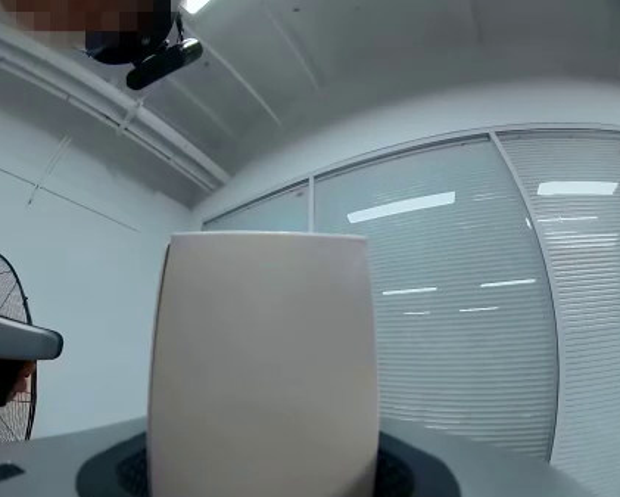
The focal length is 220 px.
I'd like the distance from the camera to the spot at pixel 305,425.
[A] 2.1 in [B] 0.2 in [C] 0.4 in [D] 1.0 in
A
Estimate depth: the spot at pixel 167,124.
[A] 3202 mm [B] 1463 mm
B
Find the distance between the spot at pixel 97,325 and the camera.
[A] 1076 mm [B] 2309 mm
A
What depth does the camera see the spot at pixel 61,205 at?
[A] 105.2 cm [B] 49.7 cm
A
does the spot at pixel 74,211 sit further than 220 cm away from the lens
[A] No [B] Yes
A
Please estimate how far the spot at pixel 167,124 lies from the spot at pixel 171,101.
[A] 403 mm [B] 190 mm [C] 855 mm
C
